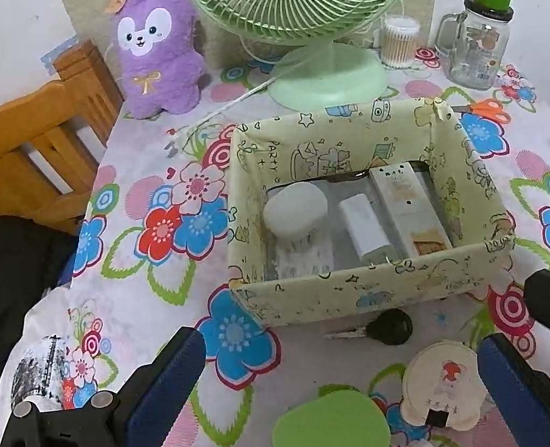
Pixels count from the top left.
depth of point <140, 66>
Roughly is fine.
About 393 mm.
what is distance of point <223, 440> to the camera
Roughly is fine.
About 232 mm.
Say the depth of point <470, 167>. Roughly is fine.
About 223 mm.
